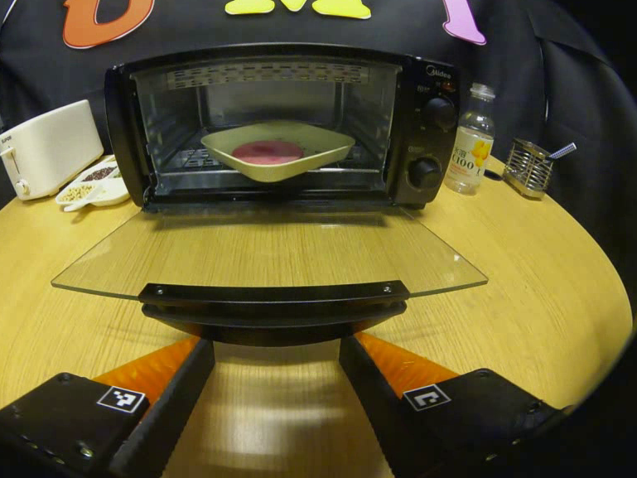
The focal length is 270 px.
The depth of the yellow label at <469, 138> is 28 cm.
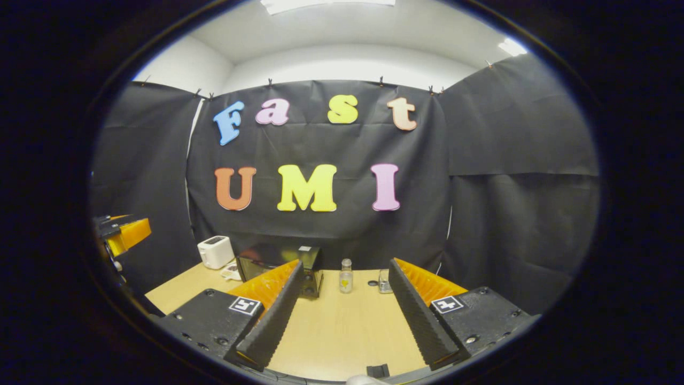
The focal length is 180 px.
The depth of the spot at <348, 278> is 65 cm.
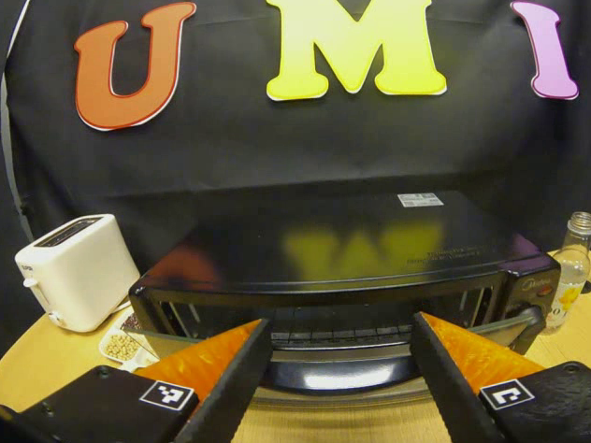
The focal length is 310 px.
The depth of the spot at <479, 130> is 45 cm.
